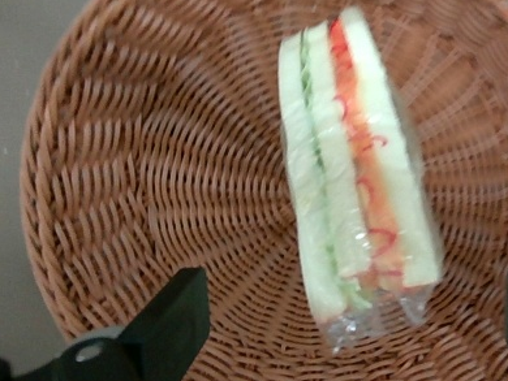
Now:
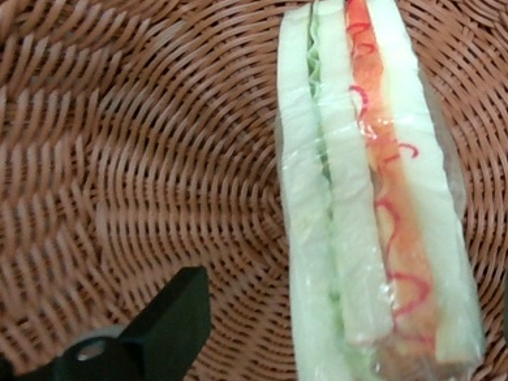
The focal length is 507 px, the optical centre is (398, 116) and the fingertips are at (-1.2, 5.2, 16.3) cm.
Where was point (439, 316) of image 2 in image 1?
[405, 255]
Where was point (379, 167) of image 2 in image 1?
[358, 155]
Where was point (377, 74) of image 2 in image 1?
[353, 85]
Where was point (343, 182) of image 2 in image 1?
[331, 167]
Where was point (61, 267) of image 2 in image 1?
[126, 258]
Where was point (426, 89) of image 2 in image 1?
[391, 93]
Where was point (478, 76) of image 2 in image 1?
[442, 76]
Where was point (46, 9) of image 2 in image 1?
[99, 58]
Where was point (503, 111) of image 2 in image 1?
[466, 103]
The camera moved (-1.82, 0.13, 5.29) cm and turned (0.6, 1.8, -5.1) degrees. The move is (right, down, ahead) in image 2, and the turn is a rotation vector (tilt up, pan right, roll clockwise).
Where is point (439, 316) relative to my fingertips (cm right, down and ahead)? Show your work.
In image 1: (405, 255)
Lens distortion: small
Corrected for the turn = (405, 255) rotated by (-0.6, -1.8, 5.1) degrees = (376, 260)
Parallax in x = 376 - 439 = -63 px
Pixels from centre = 376 - 398 = -22 px
Depth = (focal length * move right - pixels from centre * move ahead) / parallax = (507 * (-1.82) - (-22) * 5.29) / (-63) = (-922.74 - (-116.38)) / (-63) = -806.36 / (-63) = 12.8 cm
Right of the camera = (x - centre x) * depth / focal length = (439 - 398) * 12.8 / 507 = 1.0 cm
Down from the camera = (y - centre y) * depth / focal length = (316 - 116) * 12.8 / 507 = 5.0 cm
From the fingertips = (right, down, depth) - fingertips = (1.0, 5.0, 12.8) - (-1.2, 5.2, 16.3) = (2.2, -0.2, -3.5) cm
Would the fingertips close on that exact spot? maybe
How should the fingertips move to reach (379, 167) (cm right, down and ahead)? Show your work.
In image 1: (358, 155)
Lens distortion: small
Corrected for the turn = (358, 155) rotated by (-0.6, -1.8, 5.1) degrees = (338, 156)
Parallax in x = 338 - 379 = -41 px
Pixels from centre = 338 - 398 = -60 px
Depth = (focal length * move right - pixels from centre * move ahead) / parallax = (507 * (-1.82) - (-60) * 5.29) / (-41) = (-922.74 - (-317.4)) / (-41) = -605.34 / (-41) = 14.8 cm
Right of the camera = (x - centre x) * depth / focal length = (379 - 398) * 14.8 / 507 = -0.6 cm
Down from the camera = (y - centre y) * depth / focal length = (167 - 116) * 14.8 / 507 = 1.5 cm
From the fingertips = (right, down, depth) - fingertips = (-0.6, 1.5, 14.8) - (-1.2, 5.2, 16.3) = (0.6, -3.7, -1.5) cm
Would the fingertips close on that exact spot? no
